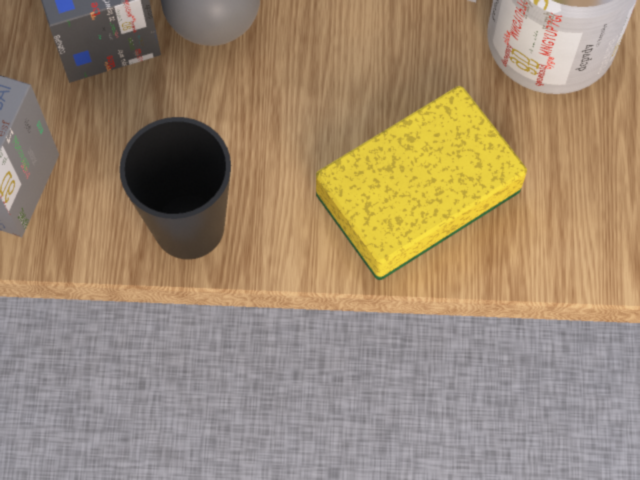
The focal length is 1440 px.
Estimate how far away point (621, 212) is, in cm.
94.0
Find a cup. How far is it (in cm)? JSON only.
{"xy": [178, 184], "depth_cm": 92.6}
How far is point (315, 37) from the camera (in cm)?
98.8
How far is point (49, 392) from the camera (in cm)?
159.3
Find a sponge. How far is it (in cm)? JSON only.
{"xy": [419, 182], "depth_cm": 91.1}
